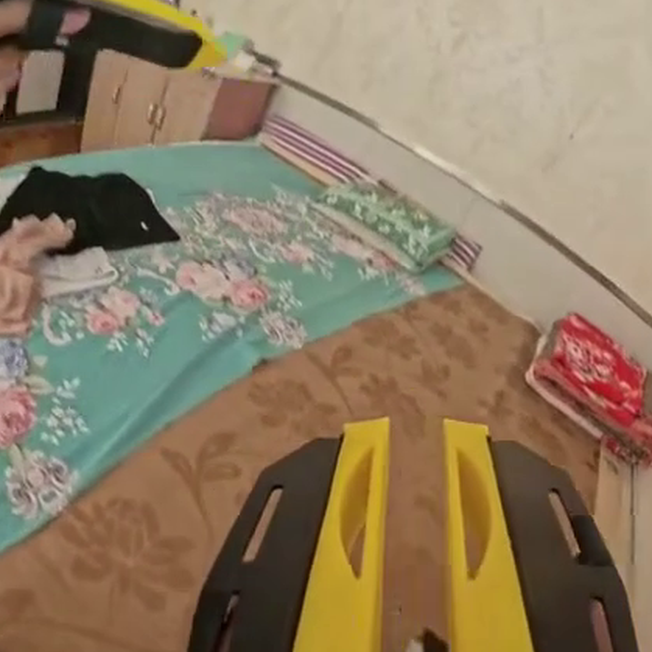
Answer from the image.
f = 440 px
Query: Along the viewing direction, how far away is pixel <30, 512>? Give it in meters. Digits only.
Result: 0.682
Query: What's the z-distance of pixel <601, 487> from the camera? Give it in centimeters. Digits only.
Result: 128.9
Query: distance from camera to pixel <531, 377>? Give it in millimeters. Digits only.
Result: 1620
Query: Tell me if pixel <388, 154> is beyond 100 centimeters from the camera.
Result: yes
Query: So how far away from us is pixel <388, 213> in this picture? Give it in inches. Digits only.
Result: 79.0
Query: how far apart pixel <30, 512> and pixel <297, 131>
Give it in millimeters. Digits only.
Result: 2358
